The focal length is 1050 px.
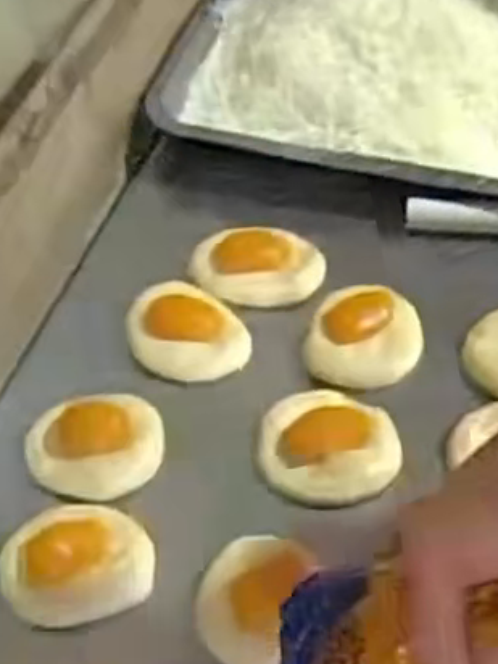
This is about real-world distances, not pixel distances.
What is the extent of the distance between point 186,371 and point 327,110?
22.6 centimetres

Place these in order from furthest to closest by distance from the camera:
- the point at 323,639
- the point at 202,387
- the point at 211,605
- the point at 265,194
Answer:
1. the point at 265,194
2. the point at 202,387
3. the point at 211,605
4. the point at 323,639

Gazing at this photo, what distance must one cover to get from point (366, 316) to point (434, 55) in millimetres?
232

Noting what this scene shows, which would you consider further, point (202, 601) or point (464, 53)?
point (464, 53)

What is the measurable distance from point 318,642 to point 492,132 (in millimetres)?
424

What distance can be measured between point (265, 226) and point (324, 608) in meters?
0.326

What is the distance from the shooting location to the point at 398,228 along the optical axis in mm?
709

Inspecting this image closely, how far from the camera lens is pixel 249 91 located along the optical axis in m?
0.769

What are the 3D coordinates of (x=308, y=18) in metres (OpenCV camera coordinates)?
(0.045, -0.236, 0.772)

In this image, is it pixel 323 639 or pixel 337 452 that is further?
pixel 337 452

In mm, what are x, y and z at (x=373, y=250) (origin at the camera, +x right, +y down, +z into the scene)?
(86, -57, 717)

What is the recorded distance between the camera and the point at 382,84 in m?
0.737

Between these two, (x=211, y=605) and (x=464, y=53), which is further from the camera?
(x=464, y=53)

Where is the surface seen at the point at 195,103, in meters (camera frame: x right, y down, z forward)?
(-0.040, -0.173, 0.782)

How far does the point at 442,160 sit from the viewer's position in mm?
723

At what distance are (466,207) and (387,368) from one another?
0.134 meters

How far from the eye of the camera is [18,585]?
0.553m

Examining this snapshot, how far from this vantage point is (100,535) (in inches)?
22.69

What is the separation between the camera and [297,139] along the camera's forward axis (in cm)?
75.0

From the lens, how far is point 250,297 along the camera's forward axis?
0.678 m

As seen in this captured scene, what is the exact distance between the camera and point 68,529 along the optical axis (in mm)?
574

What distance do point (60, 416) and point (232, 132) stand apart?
0.801 feet

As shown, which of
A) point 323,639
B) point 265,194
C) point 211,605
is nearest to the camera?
point 323,639
